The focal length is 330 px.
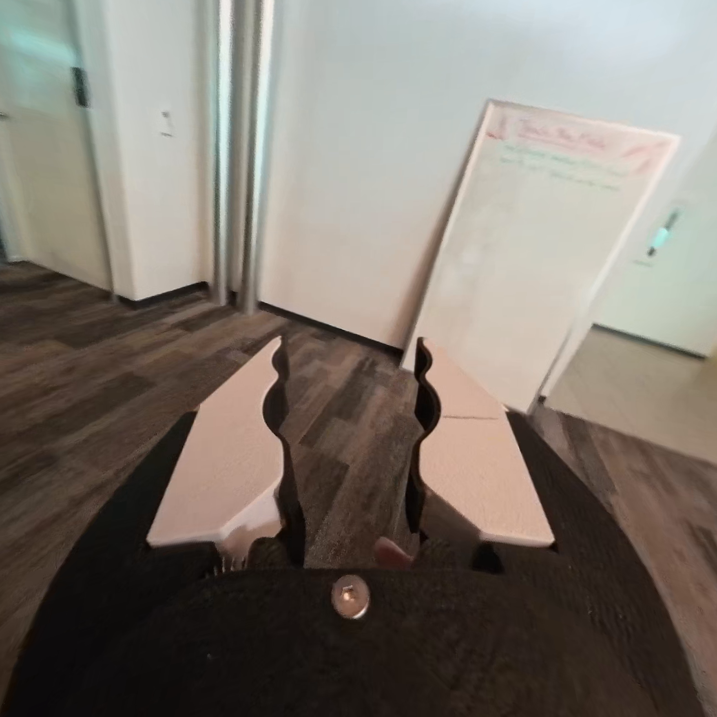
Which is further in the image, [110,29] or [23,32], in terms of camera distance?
[23,32]

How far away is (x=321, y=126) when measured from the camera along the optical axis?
1975 millimetres

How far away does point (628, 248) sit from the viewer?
5.765 ft

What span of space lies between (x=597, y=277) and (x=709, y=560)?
1365mm

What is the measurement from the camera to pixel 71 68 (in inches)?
67.12

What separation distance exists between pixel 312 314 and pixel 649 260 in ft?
13.613

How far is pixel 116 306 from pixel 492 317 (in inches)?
93.81

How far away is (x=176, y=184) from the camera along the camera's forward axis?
211.7 centimetres

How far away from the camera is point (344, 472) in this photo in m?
1.358

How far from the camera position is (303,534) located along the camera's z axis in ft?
3.565

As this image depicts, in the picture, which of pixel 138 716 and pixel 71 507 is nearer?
pixel 138 716

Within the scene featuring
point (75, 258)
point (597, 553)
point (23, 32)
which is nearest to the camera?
point (597, 553)

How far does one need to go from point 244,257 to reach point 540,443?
2.462 meters

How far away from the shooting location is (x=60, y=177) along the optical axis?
2.021m

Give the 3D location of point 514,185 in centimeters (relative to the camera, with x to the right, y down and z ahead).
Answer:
(82.4, -90.8, 177.8)

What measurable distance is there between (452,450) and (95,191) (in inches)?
104.85

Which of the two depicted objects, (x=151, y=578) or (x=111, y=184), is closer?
(x=151, y=578)

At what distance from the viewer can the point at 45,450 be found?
1138 mm

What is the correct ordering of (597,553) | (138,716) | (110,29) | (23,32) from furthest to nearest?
(23,32) → (110,29) → (597,553) → (138,716)

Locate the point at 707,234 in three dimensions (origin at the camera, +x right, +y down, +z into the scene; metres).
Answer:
(3.849, -1.363, 3.732)

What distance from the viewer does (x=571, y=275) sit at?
5.969 ft

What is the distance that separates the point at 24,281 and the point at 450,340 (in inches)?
110.18

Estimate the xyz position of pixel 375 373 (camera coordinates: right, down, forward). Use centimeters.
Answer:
(10.8, 10.0, 213.0)
